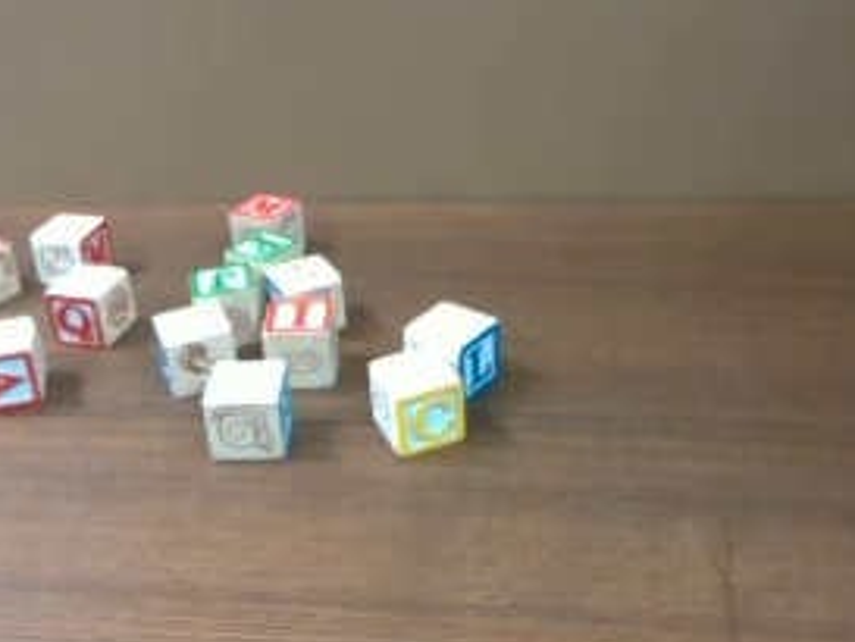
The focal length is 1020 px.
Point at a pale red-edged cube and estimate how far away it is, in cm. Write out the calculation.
Location: (89, 295)
Edge pixels: (48, 306), (136, 306)
Size in the image = 136 - 48 = 88 px
Physical size ≈ 4.1 cm
Depth = focal length × physical size / size in the image = 1020 × 4.1 / 88 = 47.5 cm
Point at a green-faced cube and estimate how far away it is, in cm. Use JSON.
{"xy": [223, 286], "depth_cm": 48.5}
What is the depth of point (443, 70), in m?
0.61
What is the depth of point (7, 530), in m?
0.38
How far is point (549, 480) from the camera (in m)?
0.39
